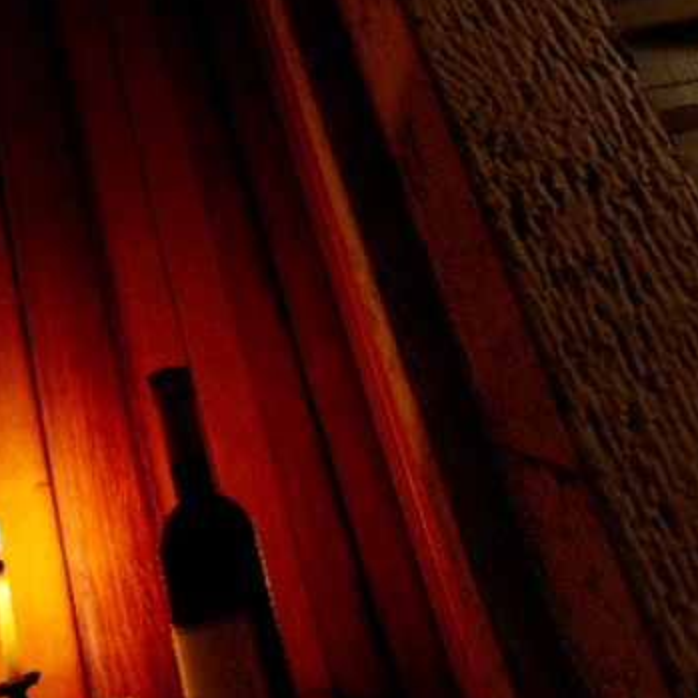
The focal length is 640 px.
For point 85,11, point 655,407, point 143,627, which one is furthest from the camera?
point 85,11

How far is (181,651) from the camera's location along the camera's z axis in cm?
65

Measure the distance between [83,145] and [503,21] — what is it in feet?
2.91

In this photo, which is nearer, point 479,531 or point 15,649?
point 479,531

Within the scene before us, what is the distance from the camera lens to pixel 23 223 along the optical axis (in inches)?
44.5

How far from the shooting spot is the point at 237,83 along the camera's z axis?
1309mm

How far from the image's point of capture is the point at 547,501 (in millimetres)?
577

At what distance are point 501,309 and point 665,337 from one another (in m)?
0.14

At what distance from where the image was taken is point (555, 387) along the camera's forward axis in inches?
20.9

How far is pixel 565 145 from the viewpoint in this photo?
1.96ft

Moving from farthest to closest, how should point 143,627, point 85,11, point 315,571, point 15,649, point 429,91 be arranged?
point 85,11 > point 315,571 > point 143,627 > point 15,649 > point 429,91

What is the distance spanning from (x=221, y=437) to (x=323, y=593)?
31cm

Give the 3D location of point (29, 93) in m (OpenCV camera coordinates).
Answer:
(-0.64, -0.51, 1.19)

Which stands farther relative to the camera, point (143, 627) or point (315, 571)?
point (315, 571)

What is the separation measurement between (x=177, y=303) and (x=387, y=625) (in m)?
0.67

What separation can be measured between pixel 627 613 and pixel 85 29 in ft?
4.50

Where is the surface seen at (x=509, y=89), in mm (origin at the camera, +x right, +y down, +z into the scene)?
(149, -247, 600)

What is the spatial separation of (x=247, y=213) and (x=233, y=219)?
3 cm

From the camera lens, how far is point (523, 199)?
57cm

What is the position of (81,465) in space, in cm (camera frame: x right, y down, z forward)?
(-45, 19, 105)

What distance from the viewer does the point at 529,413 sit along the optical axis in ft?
1.86

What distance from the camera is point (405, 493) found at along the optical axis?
1126mm

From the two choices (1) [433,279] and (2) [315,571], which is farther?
(2) [315,571]
